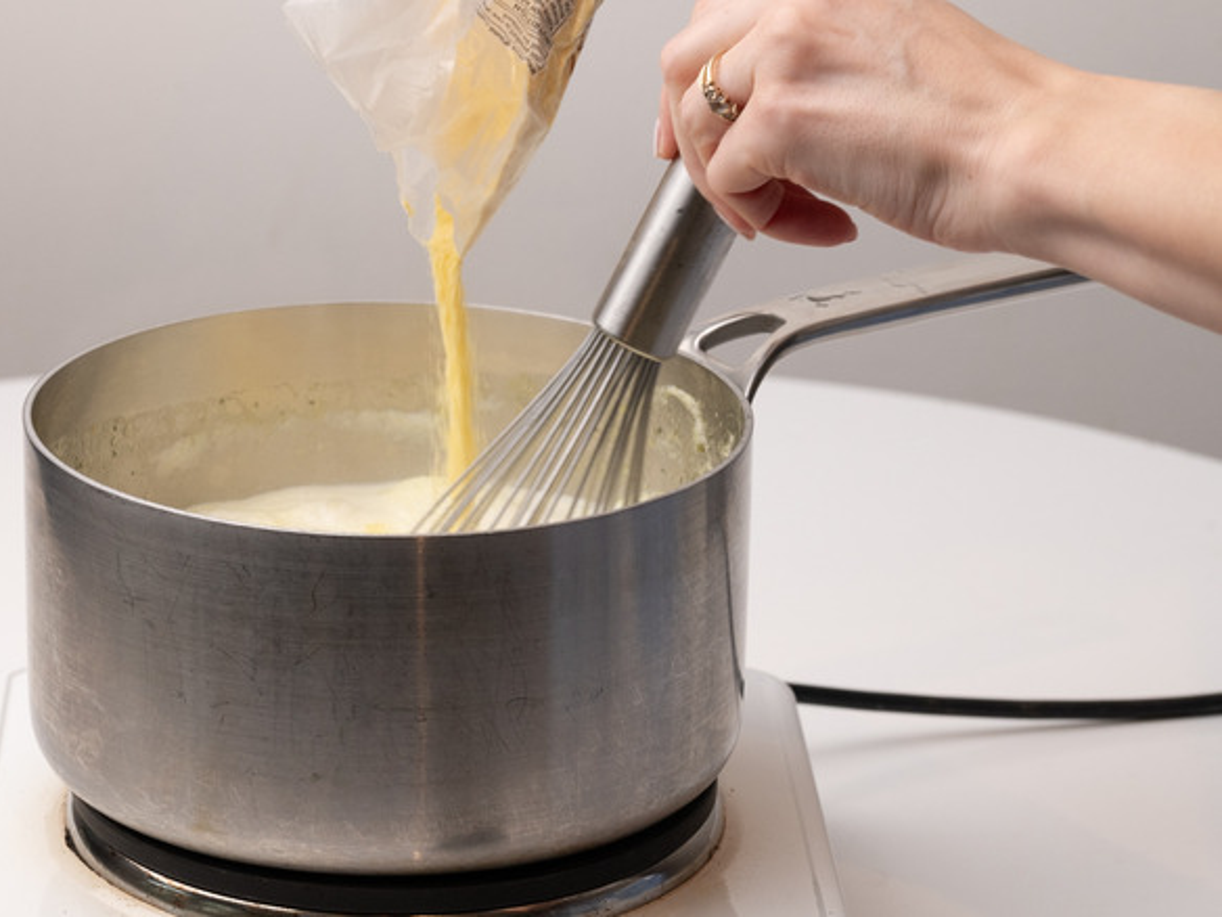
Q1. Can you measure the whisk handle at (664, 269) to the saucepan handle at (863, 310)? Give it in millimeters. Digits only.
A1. 72

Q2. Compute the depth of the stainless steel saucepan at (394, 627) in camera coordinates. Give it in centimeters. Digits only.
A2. 62.2

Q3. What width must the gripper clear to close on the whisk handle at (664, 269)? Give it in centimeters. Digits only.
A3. 2.3

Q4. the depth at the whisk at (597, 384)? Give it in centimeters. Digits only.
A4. 72.9

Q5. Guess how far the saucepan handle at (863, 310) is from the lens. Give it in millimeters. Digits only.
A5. 741

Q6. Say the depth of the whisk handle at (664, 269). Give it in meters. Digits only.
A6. 0.697

